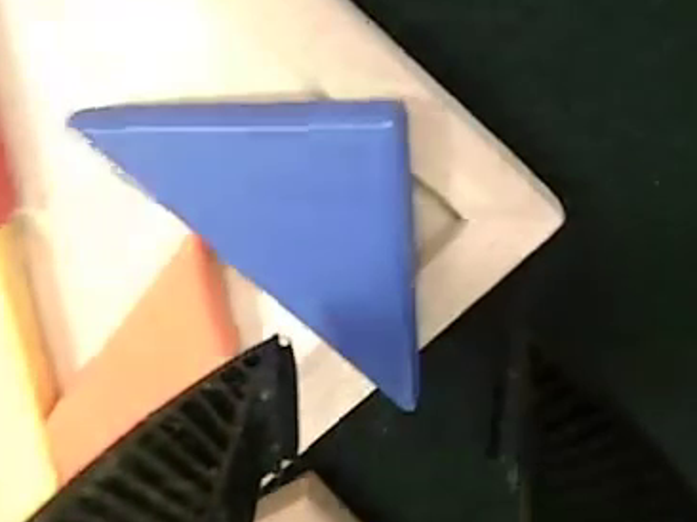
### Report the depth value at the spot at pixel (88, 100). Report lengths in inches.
5.2

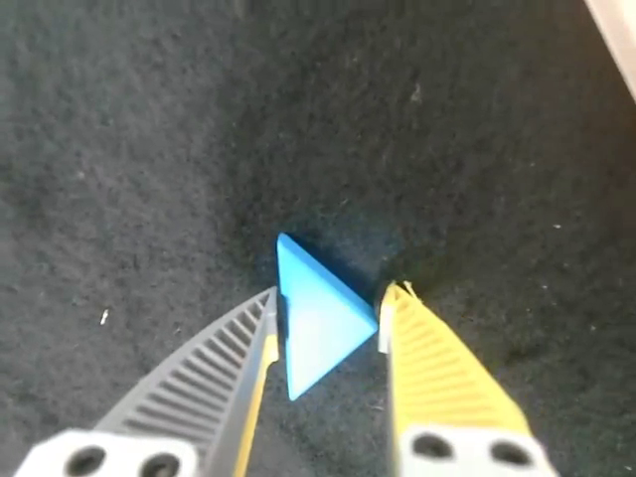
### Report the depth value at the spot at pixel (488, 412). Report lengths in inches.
3.3

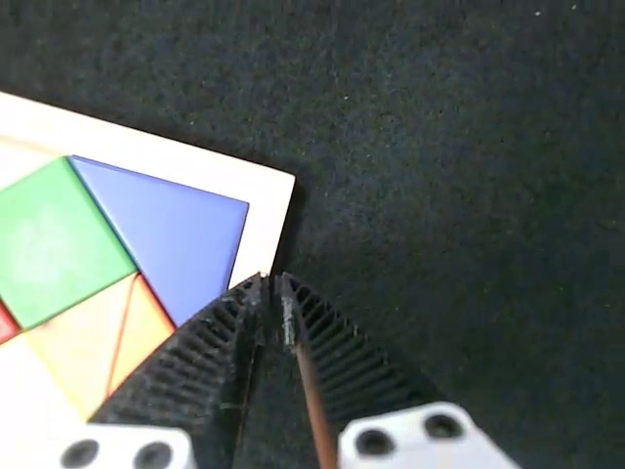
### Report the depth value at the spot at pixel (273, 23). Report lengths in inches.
4.9

